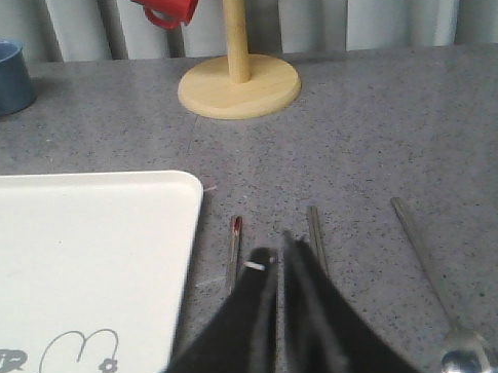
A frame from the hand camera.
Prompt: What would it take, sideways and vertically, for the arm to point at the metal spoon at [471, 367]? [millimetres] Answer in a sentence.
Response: The move is 117 mm to the right and 164 mm down.

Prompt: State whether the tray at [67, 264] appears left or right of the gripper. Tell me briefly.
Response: My answer: left.

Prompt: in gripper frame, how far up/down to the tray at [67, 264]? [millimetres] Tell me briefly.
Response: It's 154 mm down in the gripper's frame.

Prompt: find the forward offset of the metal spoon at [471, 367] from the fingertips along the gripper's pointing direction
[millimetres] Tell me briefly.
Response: 146 mm.

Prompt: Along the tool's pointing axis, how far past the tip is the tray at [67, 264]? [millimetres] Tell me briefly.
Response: It's 239 mm.

